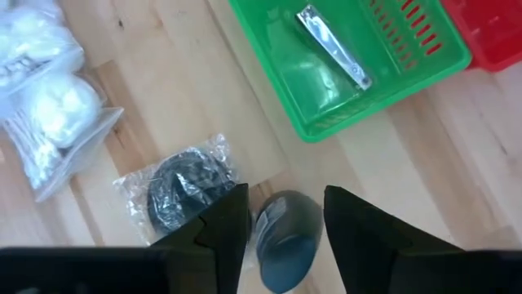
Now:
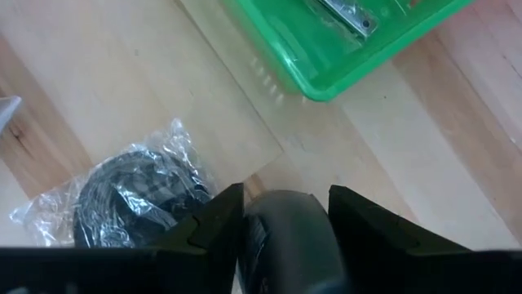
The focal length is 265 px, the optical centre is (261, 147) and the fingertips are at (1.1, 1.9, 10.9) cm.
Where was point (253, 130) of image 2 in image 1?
[271, 148]
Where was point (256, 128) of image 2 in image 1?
[273, 147]
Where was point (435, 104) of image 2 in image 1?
[415, 146]
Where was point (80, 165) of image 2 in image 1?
[154, 156]
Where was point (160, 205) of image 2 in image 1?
[204, 190]
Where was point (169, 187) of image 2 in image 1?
[211, 179]
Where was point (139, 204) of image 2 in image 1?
[191, 188]
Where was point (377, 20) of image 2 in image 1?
[375, 77]
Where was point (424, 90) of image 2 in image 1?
[408, 134]
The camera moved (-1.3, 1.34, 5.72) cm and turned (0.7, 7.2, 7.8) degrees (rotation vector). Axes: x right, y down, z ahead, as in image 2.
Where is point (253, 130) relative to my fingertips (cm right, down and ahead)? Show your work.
In image 1: (271, 148)
Lens distortion: small
Corrected for the turn = (271, 148) rotated by (-0.7, -7.2, -7.8) degrees = (238, 152)
Disparity in y = 152 - 130 = 22 px
Pixels from centre = 152 - 147 = 5 px
Depth = (focal length * move down - pixels from centre * move ahead) / disparity = (265 * 1.34 - 5 * 5.72) / 22 = (355.1 - 28.6) / 22 = 326.5 / 22 = 14.8 cm
Right of the camera = (x - centre x) * depth / focal length = (253 - 261) * 14.8 / 265 = -0.4 cm
Down from the camera = (y - centre y) * depth / focal length = (130 - 147) * 14.8 / 265 = -0.9 cm
Offset = (right, down, depth) - fingertips = (-0.4, -0.9, 14.8) - (1.1, 1.9, 10.9) = (-1.5, -2.8, 3.9) cm
Would the fingertips close on that exact spot? no
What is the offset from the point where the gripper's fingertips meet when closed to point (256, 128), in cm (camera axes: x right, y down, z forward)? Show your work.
In image 1: (273, 147)
Lens distortion: small
Corrected for the turn = (273, 147) rotated by (-0.7, -7.2, -7.8) degrees = (240, 151)
Disparity in y = 151 - 128 = 23 px
Pixels from centre = 151 - 147 = 4 px
Depth = (focal length * move down - pixels from centre * move ahead) / disparity = (265 * 1.34 - 4 * 5.72) / 23 = (355.1 - 22.88) / 23 = 332.22 / 23 = 14.4 cm
Right of the camera = (x - centre x) * depth / focal length = (256 - 261) * 14.4 / 265 = -0.3 cm
Down from the camera = (y - centre y) * depth / focal length = (128 - 147) * 14.4 / 265 = -1.0 cm
Offset = (right, down, depth) - fingertips = (-0.3, -1.0, 14.4) - (1.1, 1.9, 10.9) = (-1.4, -2.9, 3.5) cm
Would the fingertips close on that exact spot? no
